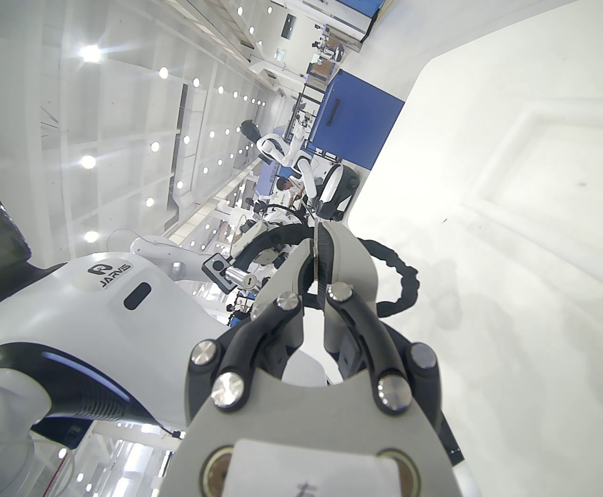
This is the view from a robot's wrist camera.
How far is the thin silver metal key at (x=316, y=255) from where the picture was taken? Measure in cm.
12.3 cm from the camera.
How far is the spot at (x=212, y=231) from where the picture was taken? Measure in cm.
620.4 cm from the camera.
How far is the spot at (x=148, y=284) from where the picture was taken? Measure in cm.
46.5 cm from the camera.
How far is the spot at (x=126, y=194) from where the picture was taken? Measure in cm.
393.9 cm from the camera.
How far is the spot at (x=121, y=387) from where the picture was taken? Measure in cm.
34.5 cm from the camera.
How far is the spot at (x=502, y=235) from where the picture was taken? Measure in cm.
30.0 cm from the camera.
